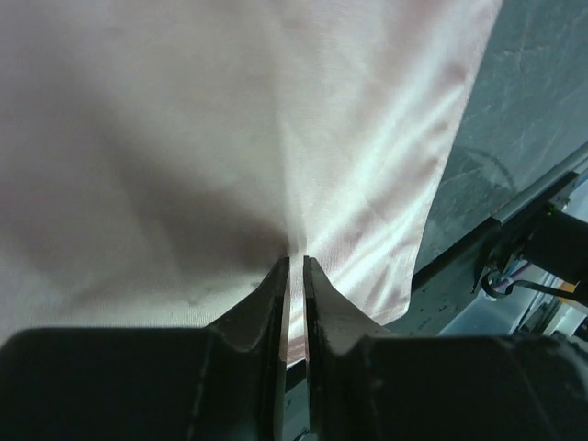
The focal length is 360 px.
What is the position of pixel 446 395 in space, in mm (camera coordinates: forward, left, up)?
(31, -13, -15)

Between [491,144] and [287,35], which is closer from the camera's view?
[287,35]

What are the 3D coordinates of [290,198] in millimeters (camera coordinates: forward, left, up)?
(138, 3, 9)

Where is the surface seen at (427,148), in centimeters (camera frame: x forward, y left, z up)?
(18.0, -6.4, 3.7)

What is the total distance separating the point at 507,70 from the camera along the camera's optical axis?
0.198 m

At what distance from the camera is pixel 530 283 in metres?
0.370

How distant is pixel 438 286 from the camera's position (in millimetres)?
301

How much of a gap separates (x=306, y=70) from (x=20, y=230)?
89mm

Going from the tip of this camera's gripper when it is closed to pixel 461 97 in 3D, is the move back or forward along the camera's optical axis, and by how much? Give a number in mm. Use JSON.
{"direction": "forward", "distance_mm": 30}

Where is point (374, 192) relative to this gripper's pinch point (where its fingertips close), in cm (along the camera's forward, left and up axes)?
(2.0, -3.7, 3.3)

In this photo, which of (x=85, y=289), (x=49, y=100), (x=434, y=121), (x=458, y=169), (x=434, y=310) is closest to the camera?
(x=49, y=100)

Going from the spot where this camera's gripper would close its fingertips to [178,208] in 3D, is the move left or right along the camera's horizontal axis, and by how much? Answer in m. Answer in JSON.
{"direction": "left", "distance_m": 0.035}

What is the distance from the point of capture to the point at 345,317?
0.088 m

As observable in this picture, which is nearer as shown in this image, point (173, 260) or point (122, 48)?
point (122, 48)

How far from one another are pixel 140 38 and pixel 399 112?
0.108 meters

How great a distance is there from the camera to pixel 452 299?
1.123ft

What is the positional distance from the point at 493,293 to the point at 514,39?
27.1 centimetres

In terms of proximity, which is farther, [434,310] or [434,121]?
[434,310]

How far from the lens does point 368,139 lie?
5.89 inches

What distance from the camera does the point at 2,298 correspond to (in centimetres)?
8.7

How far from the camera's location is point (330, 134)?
0.442 ft

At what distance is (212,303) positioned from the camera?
138 millimetres

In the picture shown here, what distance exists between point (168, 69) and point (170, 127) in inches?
0.56

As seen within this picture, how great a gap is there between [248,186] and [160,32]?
53 mm

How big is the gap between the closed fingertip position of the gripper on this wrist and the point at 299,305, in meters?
0.035

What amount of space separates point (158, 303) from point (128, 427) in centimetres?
9.8

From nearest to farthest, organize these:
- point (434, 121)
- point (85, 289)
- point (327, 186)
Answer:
point (85, 289) < point (327, 186) < point (434, 121)
